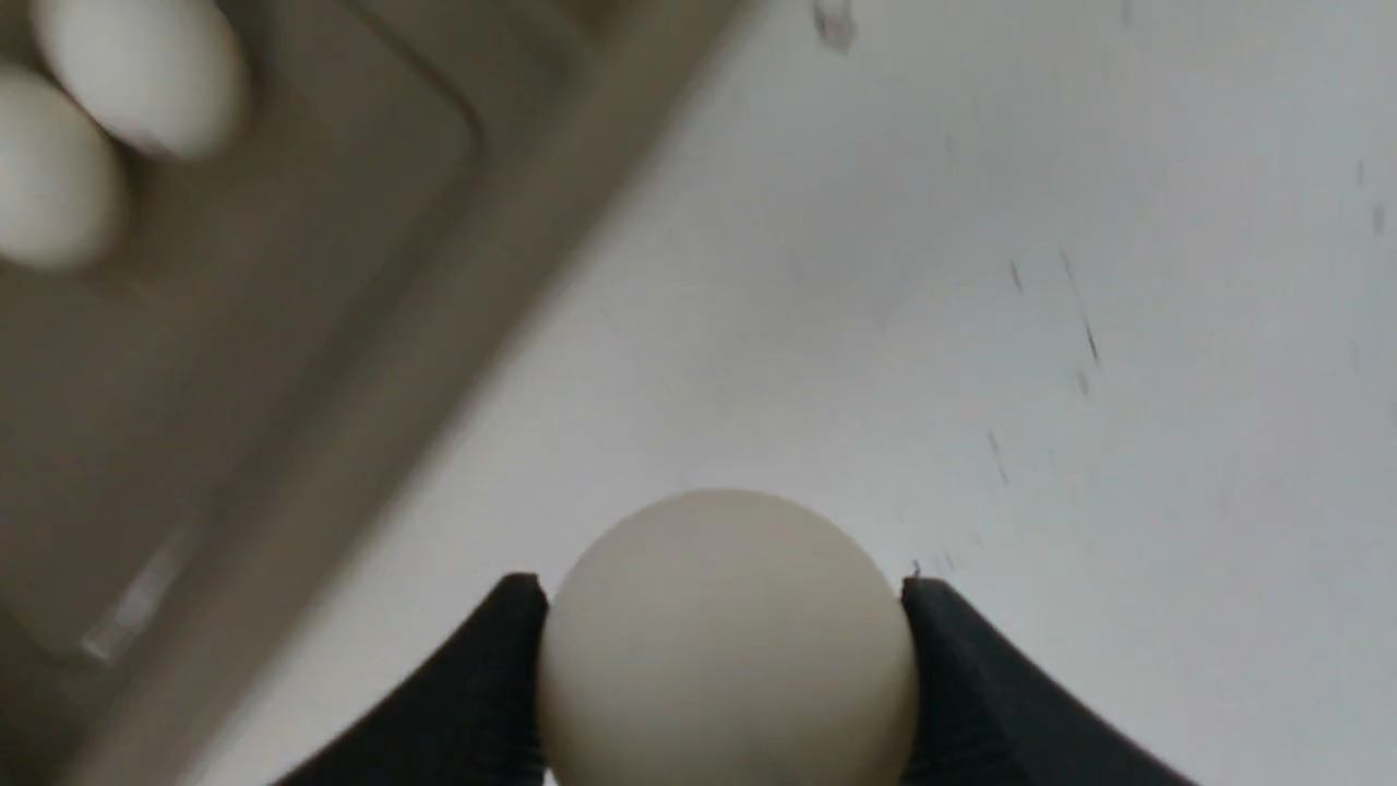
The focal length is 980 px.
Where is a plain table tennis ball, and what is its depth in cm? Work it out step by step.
Location: (729, 658)
Endpoints: (542, 638), (909, 638)
Span in the image = 909 - 542 = 367 px
Physical span ~ 3.7 cm
Depth = focal length * physical span / span in the image = 980 * 3.7 / 367 = 9.9 cm
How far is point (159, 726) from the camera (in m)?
0.24
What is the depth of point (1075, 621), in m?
0.24
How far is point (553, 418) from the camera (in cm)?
25.0
